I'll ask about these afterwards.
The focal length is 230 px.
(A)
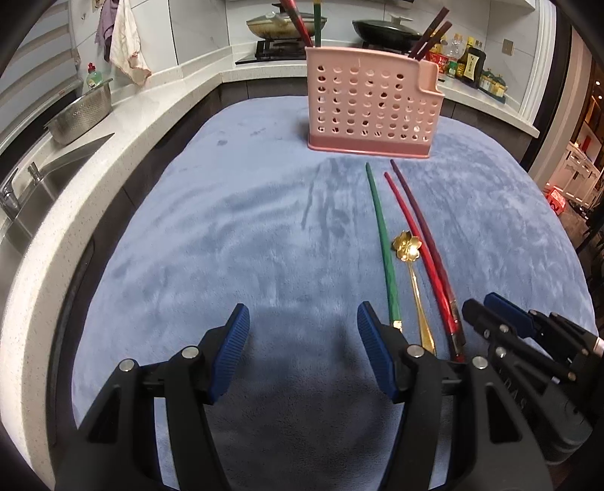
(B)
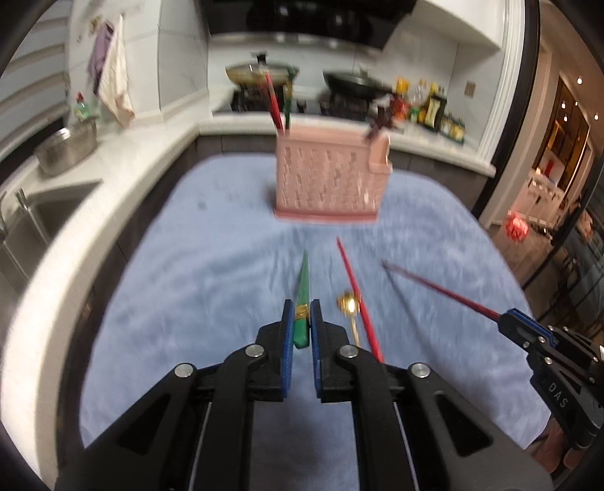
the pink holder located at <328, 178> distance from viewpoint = 33.8 cm.
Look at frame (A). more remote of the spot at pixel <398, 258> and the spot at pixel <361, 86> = The spot at pixel <361, 86>.
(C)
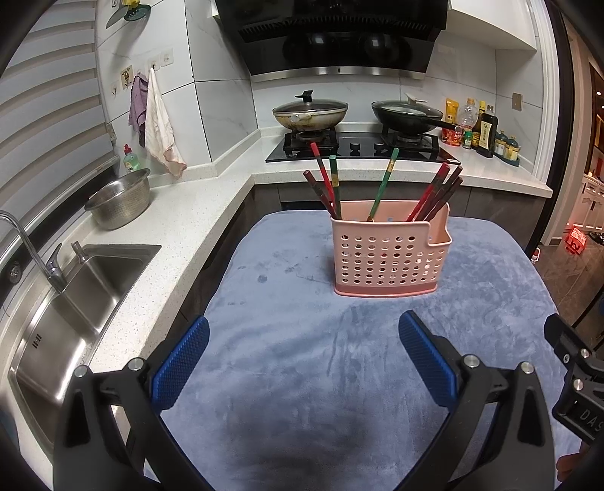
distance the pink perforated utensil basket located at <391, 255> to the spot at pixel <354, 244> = 5.6 cm.
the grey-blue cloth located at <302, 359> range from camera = 29.7 cm.
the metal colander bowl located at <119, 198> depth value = 52.3 cm.
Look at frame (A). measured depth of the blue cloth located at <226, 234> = 21.1 cm.
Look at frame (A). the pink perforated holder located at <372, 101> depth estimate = 23.7 cm.
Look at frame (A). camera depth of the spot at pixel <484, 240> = 20.0 cm.
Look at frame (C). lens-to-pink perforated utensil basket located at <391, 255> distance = 31.5 cm.
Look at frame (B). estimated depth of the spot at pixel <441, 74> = 95.1 cm.
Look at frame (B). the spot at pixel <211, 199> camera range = 41.1 cm.
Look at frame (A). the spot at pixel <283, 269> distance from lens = 18.8 cm.
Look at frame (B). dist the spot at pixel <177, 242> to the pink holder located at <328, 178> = 25.3 cm.
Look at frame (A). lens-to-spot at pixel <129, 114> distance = 37.9 cm.
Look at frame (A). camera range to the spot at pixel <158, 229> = 21.9 cm.
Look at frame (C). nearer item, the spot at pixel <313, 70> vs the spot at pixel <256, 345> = The spot at pixel <256, 345>.
